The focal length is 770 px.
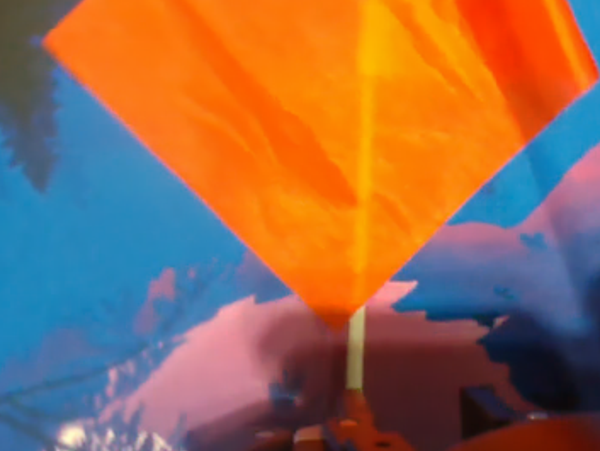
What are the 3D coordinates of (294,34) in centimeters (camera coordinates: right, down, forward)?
(-0.2, -6.5, 26.2)

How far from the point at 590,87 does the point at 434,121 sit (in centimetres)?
5.6

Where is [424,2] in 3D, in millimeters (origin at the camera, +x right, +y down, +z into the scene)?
(42, -75, 262)

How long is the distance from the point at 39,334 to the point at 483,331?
0.153 meters

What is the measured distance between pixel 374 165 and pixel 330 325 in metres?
0.057

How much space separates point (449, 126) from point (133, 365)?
0.136 meters

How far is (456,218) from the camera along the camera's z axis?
269 mm

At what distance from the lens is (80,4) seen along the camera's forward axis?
0.259m

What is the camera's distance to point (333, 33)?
26.2 centimetres

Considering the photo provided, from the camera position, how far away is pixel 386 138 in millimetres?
265

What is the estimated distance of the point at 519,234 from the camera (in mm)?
271

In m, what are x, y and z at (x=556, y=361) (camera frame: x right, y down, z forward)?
(0.090, 0.048, 0.273)

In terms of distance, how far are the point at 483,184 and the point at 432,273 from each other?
36mm

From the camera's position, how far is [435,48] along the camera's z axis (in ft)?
0.864

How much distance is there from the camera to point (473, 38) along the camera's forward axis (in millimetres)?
264

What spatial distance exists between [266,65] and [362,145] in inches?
1.69

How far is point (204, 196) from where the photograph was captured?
26.3 cm

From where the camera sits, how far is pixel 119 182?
0.858ft
